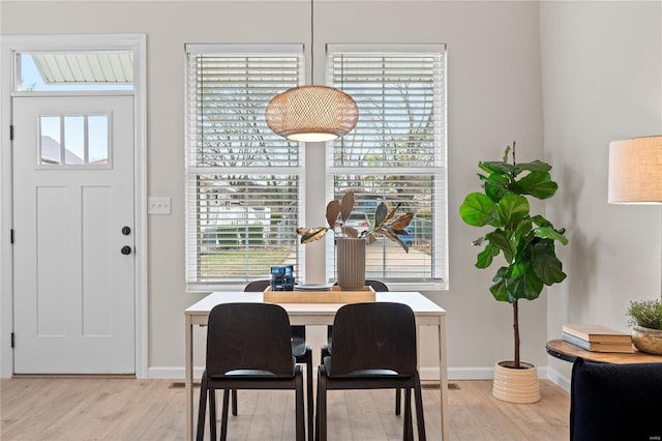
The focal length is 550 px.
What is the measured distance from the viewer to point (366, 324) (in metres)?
2.36

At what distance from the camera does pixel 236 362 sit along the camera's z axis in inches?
93.7

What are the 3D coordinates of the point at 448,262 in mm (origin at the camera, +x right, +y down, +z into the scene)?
(868, 310, 4098)

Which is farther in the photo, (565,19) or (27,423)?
(565,19)

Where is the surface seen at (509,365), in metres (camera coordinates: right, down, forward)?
(1.20, 0.97, 3.71)

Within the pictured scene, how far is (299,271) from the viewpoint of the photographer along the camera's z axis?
163 inches

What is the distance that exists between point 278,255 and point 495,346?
1743 millimetres

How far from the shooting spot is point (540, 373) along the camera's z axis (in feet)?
13.4

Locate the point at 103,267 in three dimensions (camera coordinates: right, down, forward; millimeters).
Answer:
(-1691, 351, 4129)

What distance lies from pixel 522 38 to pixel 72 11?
10.9ft

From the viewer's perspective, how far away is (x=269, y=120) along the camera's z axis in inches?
114

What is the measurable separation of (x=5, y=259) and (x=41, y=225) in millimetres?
368

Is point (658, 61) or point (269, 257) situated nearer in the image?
point (658, 61)

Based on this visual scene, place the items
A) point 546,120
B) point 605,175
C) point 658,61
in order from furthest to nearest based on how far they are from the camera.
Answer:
point 546,120, point 605,175, point 658,61

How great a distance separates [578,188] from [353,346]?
2073mm

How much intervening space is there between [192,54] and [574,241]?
301 centimetres

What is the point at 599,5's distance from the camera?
130 inches

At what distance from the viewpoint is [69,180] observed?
412cm

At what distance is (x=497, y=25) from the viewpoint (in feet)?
13.4

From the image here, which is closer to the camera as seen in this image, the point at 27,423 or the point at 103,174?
the point at 27,423

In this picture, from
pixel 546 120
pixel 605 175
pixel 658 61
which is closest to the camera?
pixel 658 61

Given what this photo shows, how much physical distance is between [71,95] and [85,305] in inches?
61.6

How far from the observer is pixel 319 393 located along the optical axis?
242 centimetres
